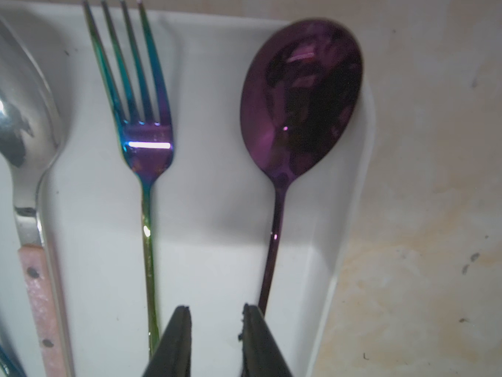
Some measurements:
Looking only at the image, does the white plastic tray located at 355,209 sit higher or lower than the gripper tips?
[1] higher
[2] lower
[1] higher
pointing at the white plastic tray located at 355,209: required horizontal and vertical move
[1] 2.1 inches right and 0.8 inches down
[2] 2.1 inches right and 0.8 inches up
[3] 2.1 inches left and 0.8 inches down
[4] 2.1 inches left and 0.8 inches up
[2] 2.1 inches right and 0.8 inches up
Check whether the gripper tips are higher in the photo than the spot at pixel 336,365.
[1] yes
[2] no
[1] yes
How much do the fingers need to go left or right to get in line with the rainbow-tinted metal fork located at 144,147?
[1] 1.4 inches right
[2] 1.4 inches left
[2] 1.4 inches left
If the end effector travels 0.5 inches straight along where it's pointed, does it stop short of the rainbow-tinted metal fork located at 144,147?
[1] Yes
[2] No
[1] Yes
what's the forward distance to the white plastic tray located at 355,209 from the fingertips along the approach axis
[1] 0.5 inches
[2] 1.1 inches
[2] 1.1 inches
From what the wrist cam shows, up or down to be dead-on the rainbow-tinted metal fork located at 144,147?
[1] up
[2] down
[1] up
